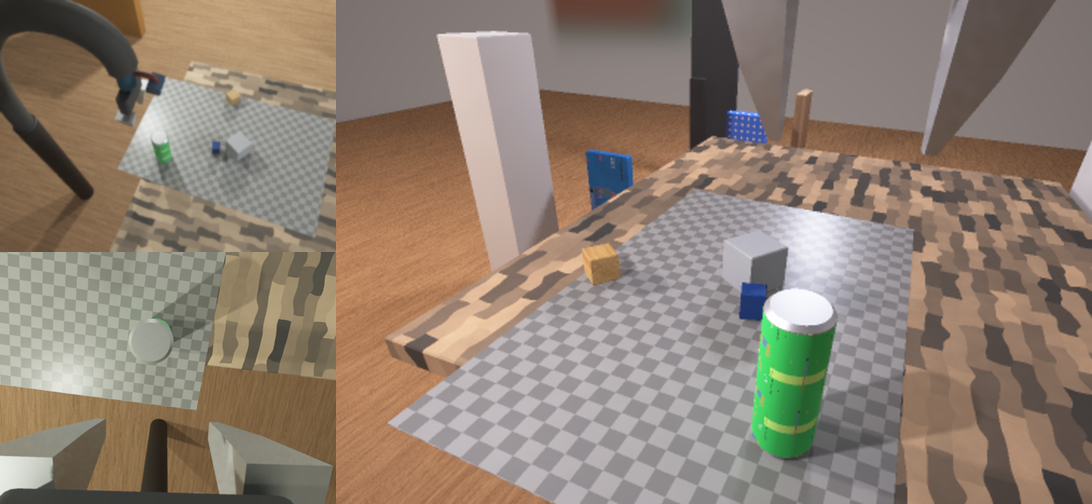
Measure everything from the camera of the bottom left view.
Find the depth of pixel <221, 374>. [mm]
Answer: 1159 millimeters
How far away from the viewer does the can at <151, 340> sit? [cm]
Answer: 26.9 centimeters
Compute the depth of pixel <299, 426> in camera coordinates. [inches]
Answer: 48.6 inches
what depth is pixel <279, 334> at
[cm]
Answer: 40.1 centimeters
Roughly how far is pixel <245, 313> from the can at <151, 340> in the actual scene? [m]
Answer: 0.205 meters
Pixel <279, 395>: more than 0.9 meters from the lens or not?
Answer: yes
